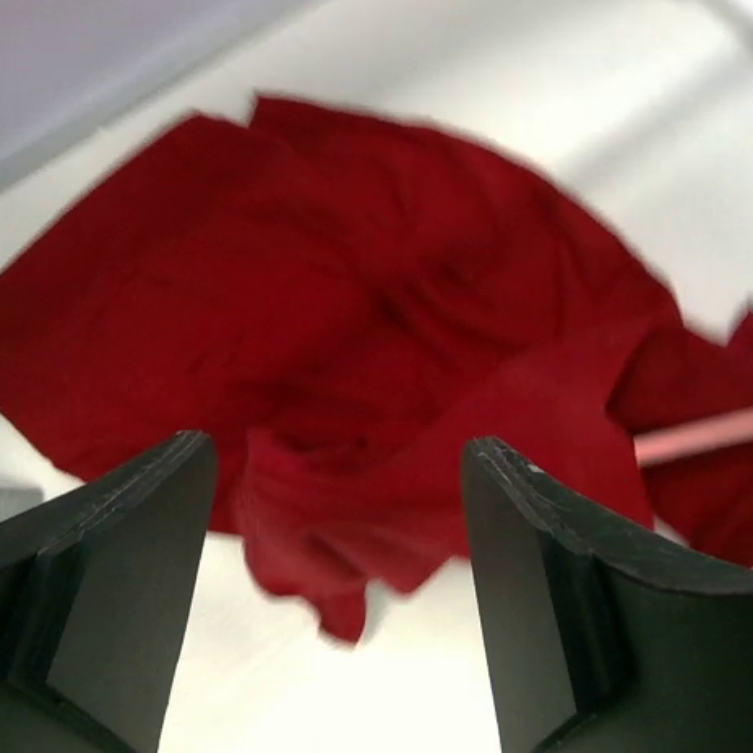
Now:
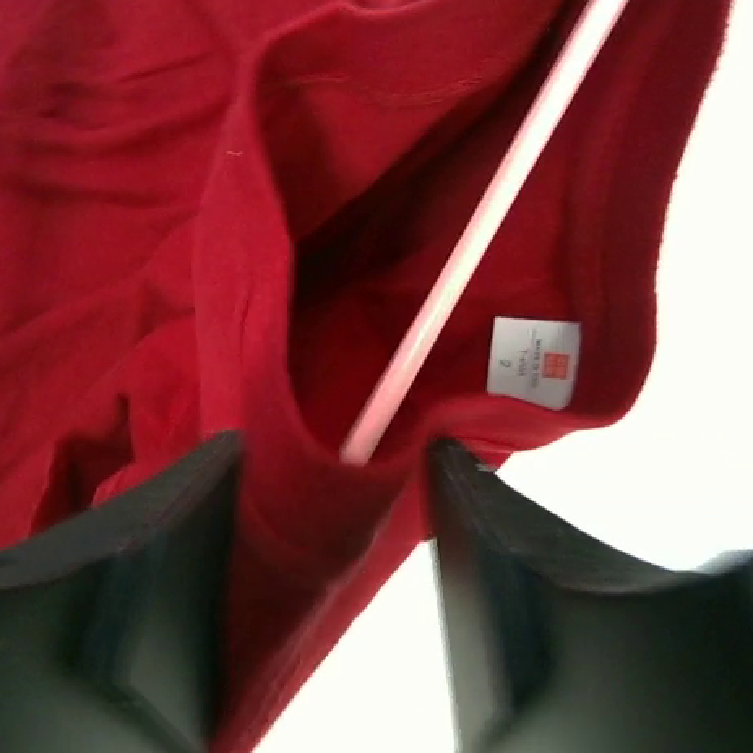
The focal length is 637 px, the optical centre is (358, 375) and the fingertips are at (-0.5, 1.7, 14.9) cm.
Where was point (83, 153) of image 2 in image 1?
[434, 312]
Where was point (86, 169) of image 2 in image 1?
[427, 322]
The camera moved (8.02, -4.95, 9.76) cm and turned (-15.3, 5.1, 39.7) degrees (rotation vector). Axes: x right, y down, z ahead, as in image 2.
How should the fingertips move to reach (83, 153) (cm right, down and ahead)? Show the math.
In image 1: (434, 312)
Lens distortion: small
Without the rotation = (434, 312) rotated by (15.3, -5.1, -39.7) degrees = (263, 128)
Shift in x = 263 - 83 = 180 px
Pixels from centre = 263 - 358 = -95 px
Depth = (focal length · move right - pixels from centre · move ahead) / shift = (637 · 8.02 - (-95) · 9.76) / 180 = (5108.74 - (-927.2)) / 180 = 6035.94 / 180 = 33.5 cm
Right of the camera ≈ -14.7 cm
Down from the camera ≈ -11.8 cm
From the fingertips = (right, down, depth) - fingertips = (-14.7, -11.8, 33.5) - (-0.5, 1.7, 14.9) = (-14.2, -13.5, 18.6) cm
Is that point where the fingertips would close? no
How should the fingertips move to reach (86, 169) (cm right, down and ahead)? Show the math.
In image 1: (427, 322)
Lens distortion: small
Without the rotation = (427, 322) rotated by (15.3, -5.1, -39.7) degrees = (265, 141)
Shift in x = 265 - 86 = 179 px
Pixels from centre = 265 - 358 = -93 px
Depth = (focal length · move right - pixels from centre · move ahead) / shift = (637 · 8.02 - (-93) · 9.76) / 179 = (5108.74 - (-907.68)) / 179 = 6016.42 / 179 = 33.6 cm
Right of the camera ≈ -14.5 cm
Down from the camera ≈ -11.0 cm
From the fingertips = (right, down, depth) - fingertips = (-14.5, -11.0, 33.6) - (-0.5, 1.7, 14.9) = (-14.0, -12.7, 18.7) cm
Is that point where the fingertips would close? no
